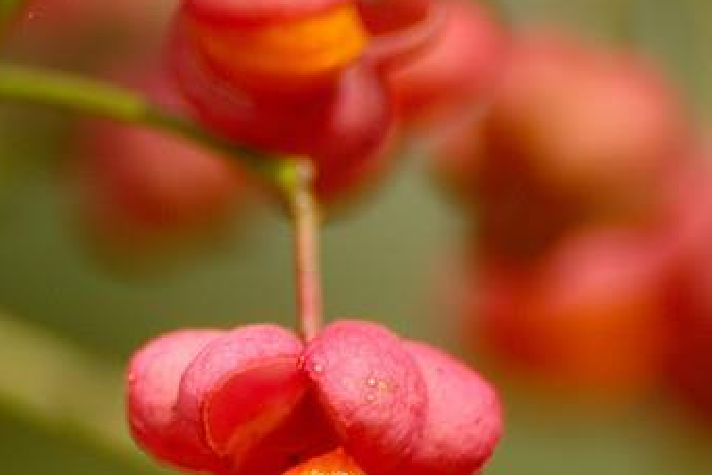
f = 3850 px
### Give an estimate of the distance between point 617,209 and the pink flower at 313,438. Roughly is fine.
They're about 3 in apart.

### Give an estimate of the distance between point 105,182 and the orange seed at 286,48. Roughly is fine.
They're about 3 in apart.

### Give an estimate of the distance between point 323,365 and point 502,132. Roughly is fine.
They're about 3 in apart.

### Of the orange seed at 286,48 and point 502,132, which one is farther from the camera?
Point 502,132, it's more distant.

